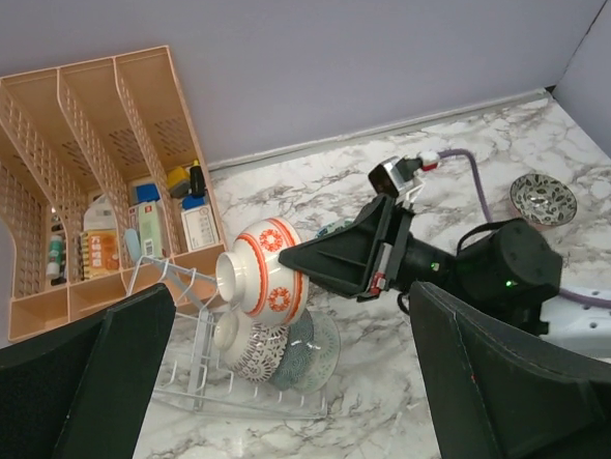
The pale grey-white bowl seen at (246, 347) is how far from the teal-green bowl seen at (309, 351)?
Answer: approx. 7.9 cm
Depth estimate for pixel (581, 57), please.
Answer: approx. 91.5 cm
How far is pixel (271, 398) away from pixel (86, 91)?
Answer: approx. 55.7 cm
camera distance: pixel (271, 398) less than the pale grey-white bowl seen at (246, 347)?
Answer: nope
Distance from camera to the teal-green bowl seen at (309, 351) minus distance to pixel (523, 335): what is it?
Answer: approx. 40.5 cm
